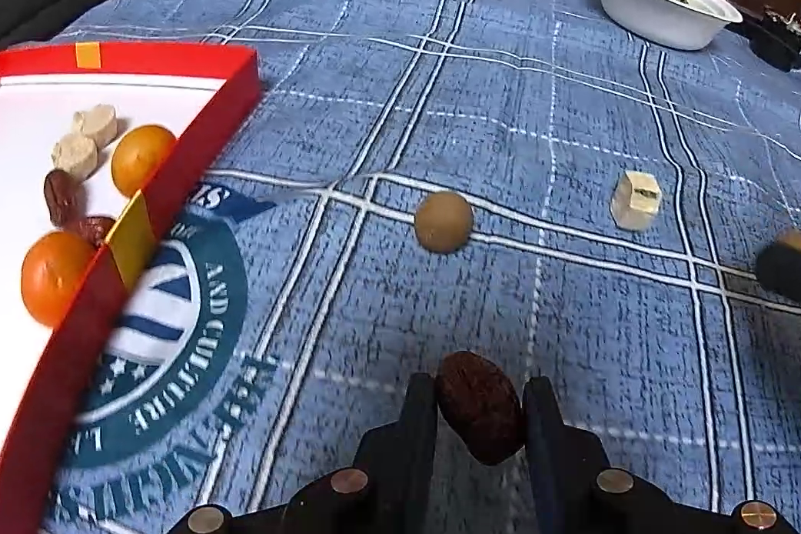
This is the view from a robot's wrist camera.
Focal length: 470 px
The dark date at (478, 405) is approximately 0.019 m in width.
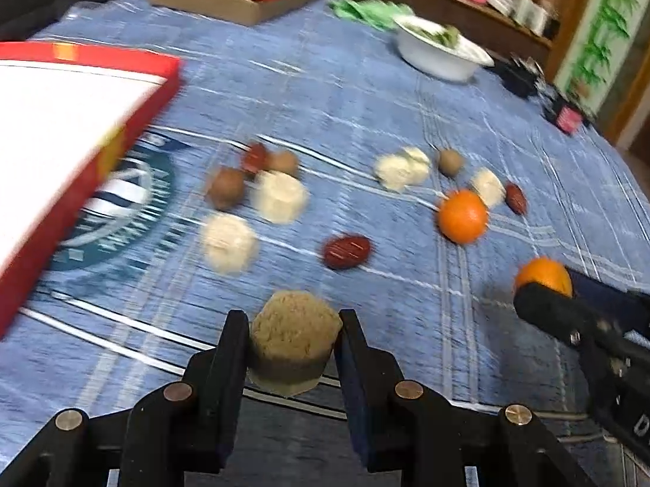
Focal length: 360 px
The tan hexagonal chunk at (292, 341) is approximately 0.026 m in width.
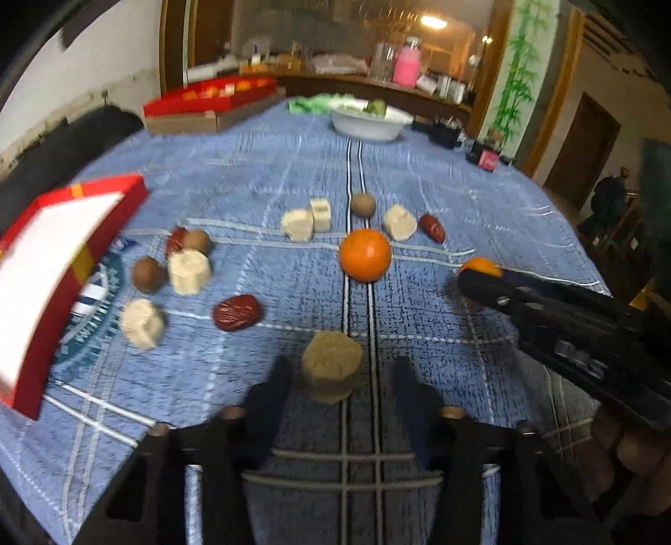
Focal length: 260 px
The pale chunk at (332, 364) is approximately 0.027 m in width.
